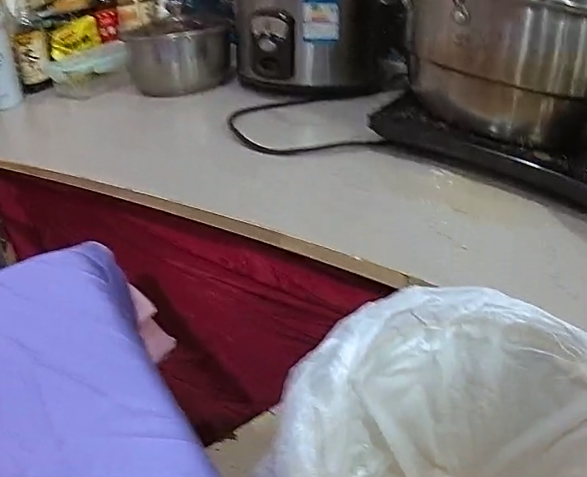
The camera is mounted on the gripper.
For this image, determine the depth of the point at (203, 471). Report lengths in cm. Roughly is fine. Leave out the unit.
29
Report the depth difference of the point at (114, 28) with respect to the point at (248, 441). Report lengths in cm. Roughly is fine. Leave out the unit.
44
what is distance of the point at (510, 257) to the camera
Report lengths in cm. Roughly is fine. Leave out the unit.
42
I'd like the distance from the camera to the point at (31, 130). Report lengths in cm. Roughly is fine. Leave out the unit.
74
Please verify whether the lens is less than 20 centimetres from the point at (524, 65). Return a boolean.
False
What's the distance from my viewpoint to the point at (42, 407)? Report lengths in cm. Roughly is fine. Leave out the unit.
32
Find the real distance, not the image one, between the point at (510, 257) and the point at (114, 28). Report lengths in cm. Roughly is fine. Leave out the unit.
94
